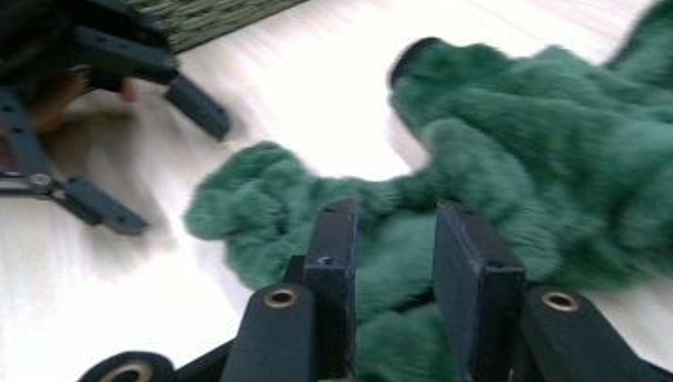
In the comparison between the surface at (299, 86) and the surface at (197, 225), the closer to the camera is the surface at (197, 225).
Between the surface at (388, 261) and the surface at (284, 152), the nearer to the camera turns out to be the surface at (388, 261).
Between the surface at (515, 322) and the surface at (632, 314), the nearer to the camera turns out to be the surface at (515, 322).
